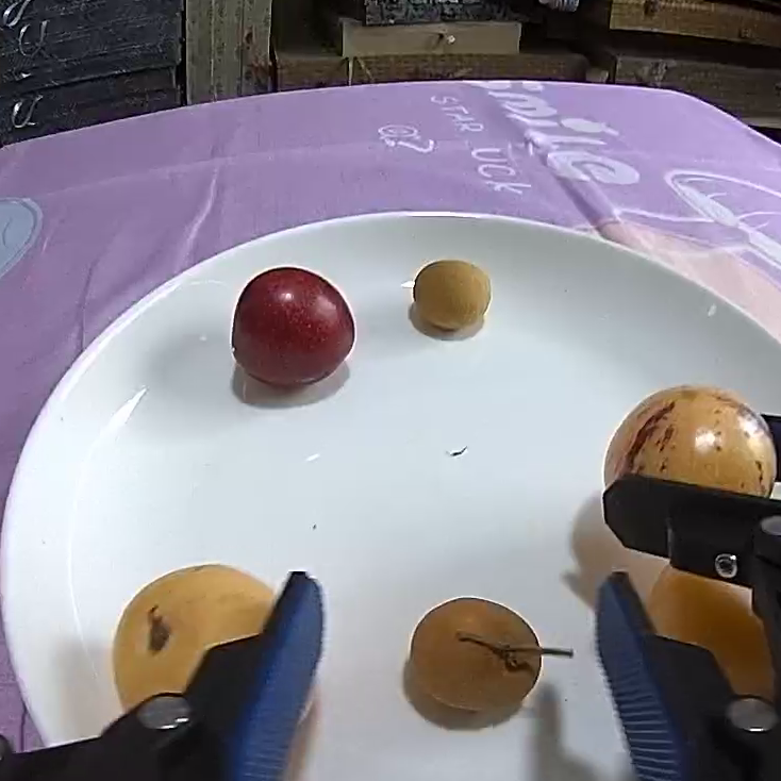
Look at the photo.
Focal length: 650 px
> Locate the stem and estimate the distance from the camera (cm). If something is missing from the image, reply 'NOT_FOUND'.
511,653, 13 centimetres
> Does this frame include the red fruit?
Yep.
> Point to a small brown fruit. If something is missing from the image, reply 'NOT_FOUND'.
452,293
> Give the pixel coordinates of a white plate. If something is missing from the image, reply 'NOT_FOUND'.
414,485
